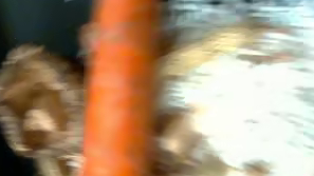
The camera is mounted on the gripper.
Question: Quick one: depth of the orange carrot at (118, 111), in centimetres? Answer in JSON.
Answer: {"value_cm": 12.1}

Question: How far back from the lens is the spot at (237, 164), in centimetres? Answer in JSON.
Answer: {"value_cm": 15.0}

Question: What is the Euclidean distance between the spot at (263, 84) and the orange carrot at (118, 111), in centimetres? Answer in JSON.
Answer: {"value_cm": 6.0}

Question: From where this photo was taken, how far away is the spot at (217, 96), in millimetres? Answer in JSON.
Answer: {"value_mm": 141}

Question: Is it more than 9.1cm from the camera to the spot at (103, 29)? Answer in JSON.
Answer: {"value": true}

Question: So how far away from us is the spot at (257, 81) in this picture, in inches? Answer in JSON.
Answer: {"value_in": 5.5}

